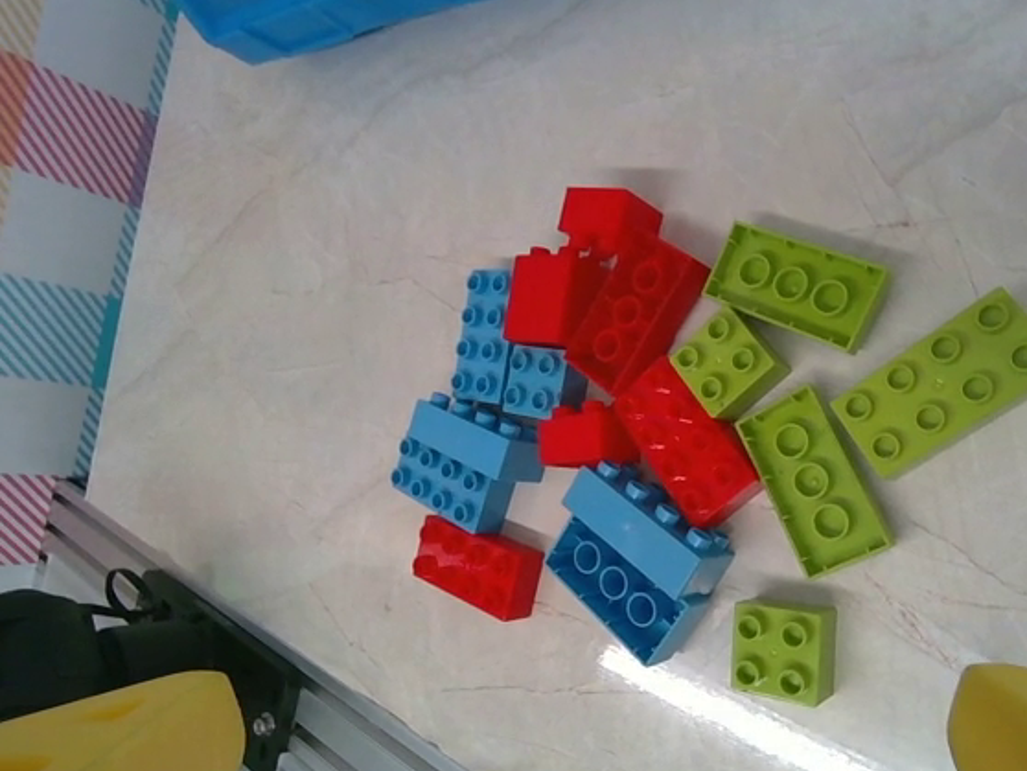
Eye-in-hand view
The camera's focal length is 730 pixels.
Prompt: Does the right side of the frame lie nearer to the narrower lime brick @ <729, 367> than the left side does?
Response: Yes.

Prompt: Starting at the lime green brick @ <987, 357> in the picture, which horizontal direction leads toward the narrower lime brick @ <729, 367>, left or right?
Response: Left.

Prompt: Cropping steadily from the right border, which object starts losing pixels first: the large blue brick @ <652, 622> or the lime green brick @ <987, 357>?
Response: The lime green brick.

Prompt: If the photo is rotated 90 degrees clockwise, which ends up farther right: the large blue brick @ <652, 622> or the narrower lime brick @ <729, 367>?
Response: The narrower lime brick.

